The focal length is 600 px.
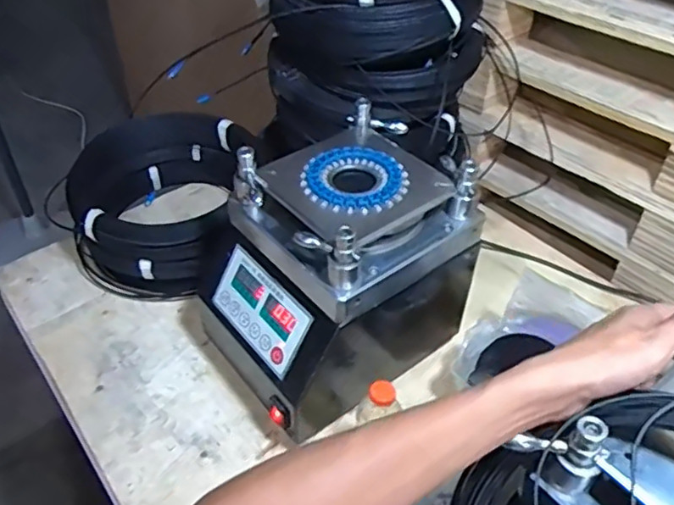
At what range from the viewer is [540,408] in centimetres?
41.8

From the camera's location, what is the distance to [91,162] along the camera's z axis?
0.992 m

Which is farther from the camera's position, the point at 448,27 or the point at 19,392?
the point at 19,392

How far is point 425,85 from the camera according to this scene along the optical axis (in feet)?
3.076

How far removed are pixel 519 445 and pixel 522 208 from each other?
0.750 m

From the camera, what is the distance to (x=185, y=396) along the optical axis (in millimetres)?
773

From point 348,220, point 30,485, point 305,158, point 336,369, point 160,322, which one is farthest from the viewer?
point 30,485

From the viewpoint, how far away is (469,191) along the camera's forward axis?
2.183ft

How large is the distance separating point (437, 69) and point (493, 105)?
0.281 m

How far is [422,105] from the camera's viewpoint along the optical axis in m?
0.960

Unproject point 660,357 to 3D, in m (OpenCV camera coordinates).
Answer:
(0.222, 0.073, 0.426)

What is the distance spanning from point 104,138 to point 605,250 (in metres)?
0.893

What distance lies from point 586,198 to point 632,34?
32.2 centimetres

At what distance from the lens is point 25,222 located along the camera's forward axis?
2068mm

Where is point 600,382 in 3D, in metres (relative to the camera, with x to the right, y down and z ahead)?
(0.179, 0.089, 0.418)

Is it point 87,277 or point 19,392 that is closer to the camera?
point 87,277

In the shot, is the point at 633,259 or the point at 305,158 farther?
the point at 633,259

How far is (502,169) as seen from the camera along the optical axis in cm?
117.8

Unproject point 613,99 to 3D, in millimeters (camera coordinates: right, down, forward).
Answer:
(412, -229, 920)

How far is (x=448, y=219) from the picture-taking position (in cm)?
67.3

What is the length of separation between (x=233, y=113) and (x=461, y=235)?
1035 mm

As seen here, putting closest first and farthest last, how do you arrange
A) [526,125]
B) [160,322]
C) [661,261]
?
[160,322], [661,261], [526,125]

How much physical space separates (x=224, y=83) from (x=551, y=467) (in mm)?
1224
